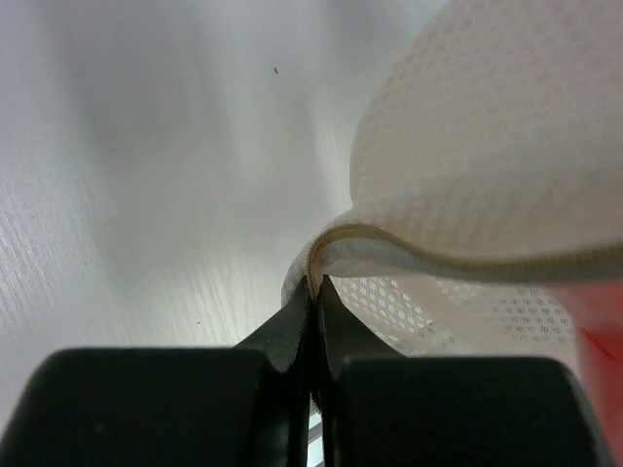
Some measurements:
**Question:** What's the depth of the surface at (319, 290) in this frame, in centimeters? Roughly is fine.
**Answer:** 12 cm.

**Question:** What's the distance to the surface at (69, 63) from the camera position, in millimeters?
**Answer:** 164 mm.

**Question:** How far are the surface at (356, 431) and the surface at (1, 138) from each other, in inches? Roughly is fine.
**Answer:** 7 in.

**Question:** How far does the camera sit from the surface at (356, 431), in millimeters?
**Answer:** 31 mm.

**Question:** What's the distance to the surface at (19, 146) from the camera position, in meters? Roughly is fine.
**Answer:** 0.16 m.

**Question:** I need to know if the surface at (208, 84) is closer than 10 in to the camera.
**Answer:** Yes.

